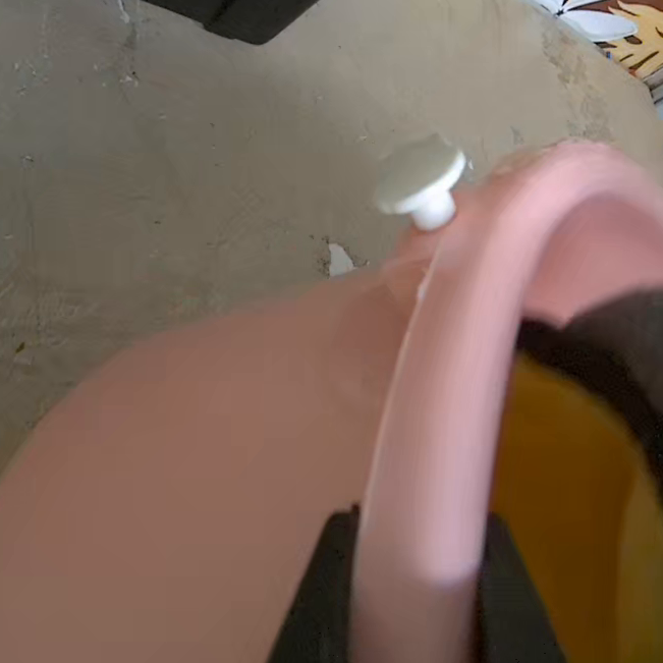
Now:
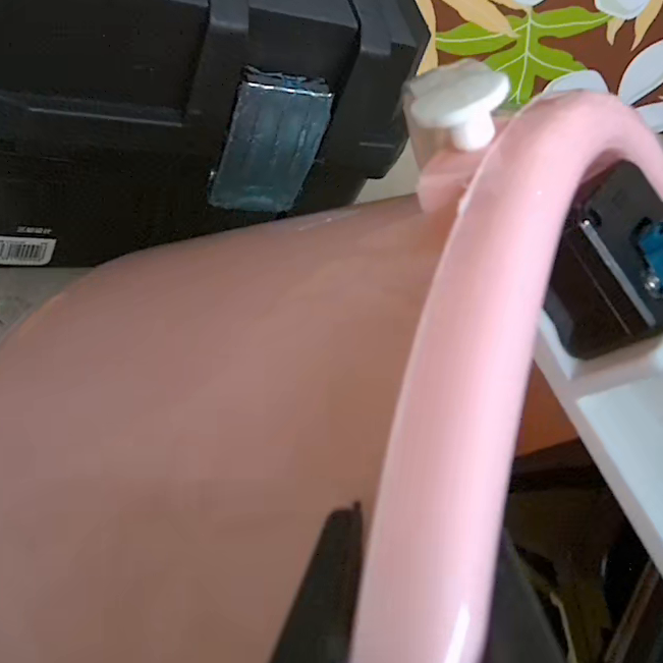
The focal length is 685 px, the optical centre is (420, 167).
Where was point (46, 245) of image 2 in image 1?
out of view
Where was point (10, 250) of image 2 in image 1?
out of view
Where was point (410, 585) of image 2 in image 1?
moved
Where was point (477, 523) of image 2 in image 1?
moved
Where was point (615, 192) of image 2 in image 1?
moved
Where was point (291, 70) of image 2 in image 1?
out of view
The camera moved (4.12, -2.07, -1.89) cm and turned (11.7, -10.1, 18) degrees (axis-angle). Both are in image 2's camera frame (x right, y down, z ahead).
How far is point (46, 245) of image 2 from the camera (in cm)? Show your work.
Same point in image 1: out of view, so can't triangulate
Estimated depth ≈ 34.1 cm
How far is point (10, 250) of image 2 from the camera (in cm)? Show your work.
Same point in image 1: out of view, so can't triangulate
Estimated depth ≈ 33.4 cm
